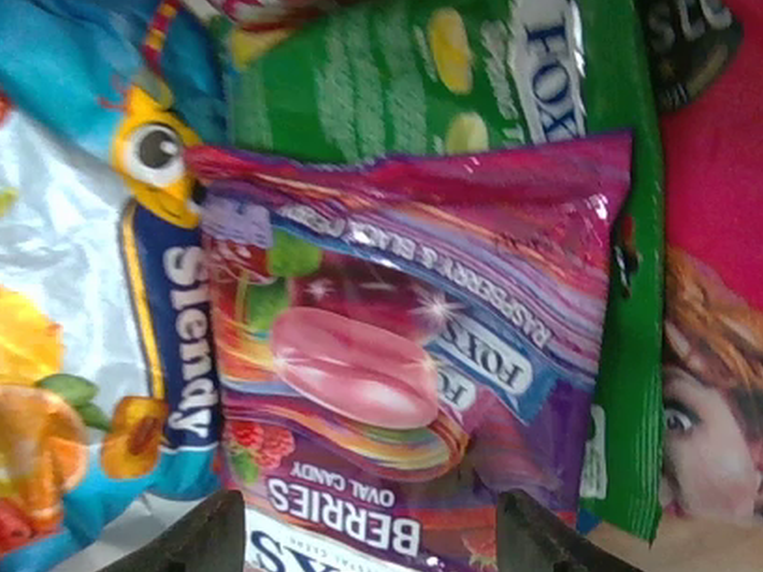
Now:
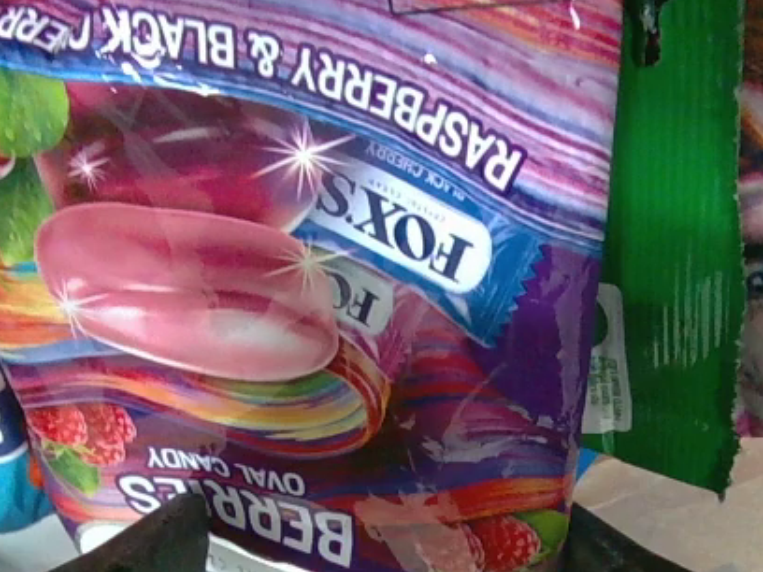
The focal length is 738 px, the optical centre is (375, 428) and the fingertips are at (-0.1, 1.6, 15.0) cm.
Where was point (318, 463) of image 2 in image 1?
[406, 485]
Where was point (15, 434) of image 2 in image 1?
[214, 434]
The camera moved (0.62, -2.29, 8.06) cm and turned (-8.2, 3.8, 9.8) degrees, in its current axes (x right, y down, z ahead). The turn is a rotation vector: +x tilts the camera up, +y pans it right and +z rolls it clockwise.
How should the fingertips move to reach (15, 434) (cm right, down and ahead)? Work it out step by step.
In image 1: (214, 434)
Lens distortion: small
Without the rotation = (214, 434) rotated by (8.2, -3.8, -9.8) degrees = (155, 360)
Disparity in x = 155 − 15 = 140 px
Pixels from centre = 155 − 375 = -220 px
Depth = (focal length × move right − pixels from centre × move ahead) / disparity = (738 × 0.62 − (-220) × 8.06) / 140 = (457.56 − (-1773.2)) / 140 = 2230.76 / 140 = 15.9 cm
Right of the camera = (x − centre x) × depth / focal length = (15 − 375) × 15.9 / 738 = -7.8 cm
Down from the camera = (y − centre y) × depth / focal length = (434 − 428) × 15.9 / 738 = 0.1 cm
Offset = (right, down, depth) − fingertips = (-7.8, 0.1, 15.9) − (-0.1, 1.6, 15.0) = (-7.7, -1.5, 0.9) cm
Between the fingers? no
